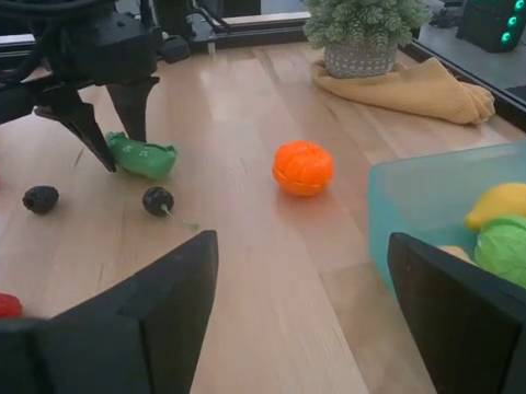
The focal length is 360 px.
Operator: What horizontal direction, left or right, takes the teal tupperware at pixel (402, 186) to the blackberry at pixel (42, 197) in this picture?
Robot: Left.
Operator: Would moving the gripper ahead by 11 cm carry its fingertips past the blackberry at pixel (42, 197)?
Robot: No.
